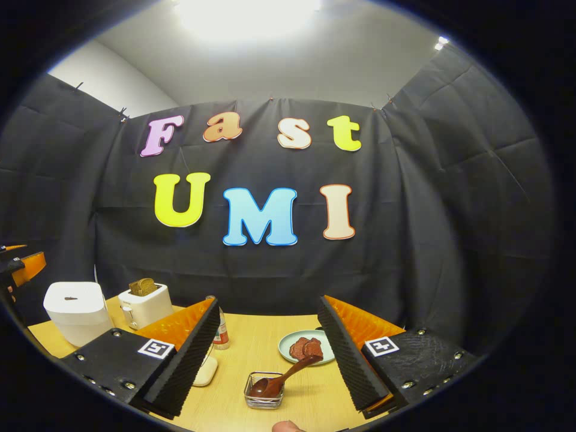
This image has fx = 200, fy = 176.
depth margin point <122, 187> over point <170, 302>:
27 cm
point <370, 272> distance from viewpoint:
91 cm
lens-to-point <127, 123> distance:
102 cm
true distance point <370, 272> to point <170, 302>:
97 cm
